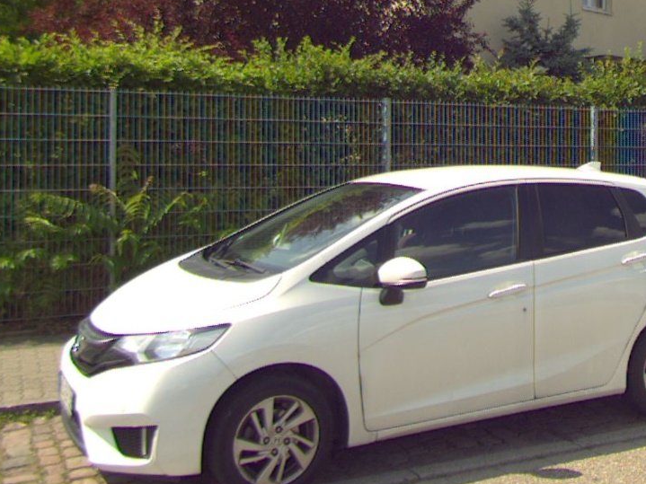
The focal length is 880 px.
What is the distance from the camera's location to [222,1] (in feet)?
41.9

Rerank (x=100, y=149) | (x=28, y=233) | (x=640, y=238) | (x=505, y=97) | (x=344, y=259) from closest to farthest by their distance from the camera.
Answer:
(x=344, y=259)
(x=640, y=238)
(x=28, y=233)
(x=100, y=149)
(x=505, y=97)

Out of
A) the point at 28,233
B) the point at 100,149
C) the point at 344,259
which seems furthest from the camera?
the point at 100,149

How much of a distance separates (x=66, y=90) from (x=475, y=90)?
4097 millimetres

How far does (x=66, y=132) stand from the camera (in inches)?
336

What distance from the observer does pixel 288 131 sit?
8955 millimetres

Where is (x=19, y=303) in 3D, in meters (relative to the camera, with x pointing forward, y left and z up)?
(7.94, 2.40, -0.45)

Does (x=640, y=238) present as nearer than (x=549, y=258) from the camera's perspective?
No

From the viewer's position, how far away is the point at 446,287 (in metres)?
4.71

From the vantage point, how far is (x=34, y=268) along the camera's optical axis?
7.97m

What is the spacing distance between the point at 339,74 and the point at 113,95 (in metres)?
2.12

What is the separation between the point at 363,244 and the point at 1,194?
450 cm

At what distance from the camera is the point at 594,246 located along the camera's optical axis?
5.11 metres

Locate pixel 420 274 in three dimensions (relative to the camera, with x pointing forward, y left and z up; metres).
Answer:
(4.68, -0.52, -0.16)

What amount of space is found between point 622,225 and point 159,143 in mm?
5399

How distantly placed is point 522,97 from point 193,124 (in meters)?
3.56

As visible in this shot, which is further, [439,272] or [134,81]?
[134,81]

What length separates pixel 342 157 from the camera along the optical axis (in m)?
9.11

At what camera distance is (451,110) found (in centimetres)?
971

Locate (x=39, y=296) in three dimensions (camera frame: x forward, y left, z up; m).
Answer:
(7.92, 2.24, -0.40)

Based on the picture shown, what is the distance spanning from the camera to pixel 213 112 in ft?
28.6

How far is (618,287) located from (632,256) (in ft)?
0.87

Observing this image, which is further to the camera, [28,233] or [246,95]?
[246,95]
